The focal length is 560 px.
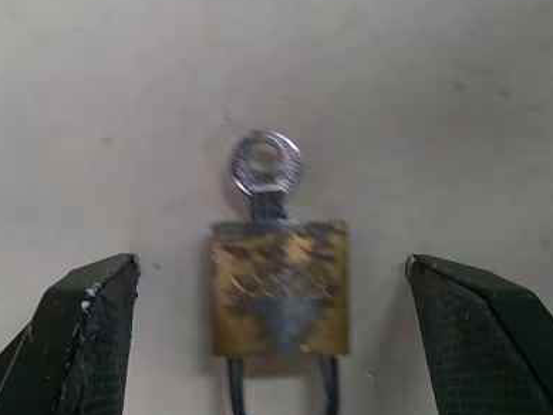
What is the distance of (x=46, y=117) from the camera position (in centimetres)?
10.4

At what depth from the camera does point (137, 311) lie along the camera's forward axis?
0.101m

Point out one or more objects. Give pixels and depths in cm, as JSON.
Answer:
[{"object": "key", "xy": [265, 166], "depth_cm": 10.3}, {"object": "brass padlock", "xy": [277, 289], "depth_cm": 9.6}]

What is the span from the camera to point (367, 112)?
0.348ft

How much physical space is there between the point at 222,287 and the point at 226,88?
0.123ft

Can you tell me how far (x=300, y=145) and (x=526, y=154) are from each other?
4.1 centimetres

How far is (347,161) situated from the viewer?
0.345 feet

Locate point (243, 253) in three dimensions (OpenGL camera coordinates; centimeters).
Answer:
(-0.6, -0.8, -9.7)

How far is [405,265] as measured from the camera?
10.4 cm

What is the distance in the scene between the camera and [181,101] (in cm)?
10.5

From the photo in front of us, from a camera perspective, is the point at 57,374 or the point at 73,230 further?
the point at 73,230

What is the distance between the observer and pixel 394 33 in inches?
4.23

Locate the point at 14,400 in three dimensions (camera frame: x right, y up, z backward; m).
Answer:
(-0.030, -0.022, -0.061)

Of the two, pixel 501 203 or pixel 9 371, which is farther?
pixel 501 203

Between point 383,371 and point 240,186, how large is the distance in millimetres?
42

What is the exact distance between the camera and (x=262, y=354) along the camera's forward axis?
0.095 meters

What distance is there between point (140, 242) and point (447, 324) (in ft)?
0.181

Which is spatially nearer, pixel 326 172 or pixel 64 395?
pixel 64 395
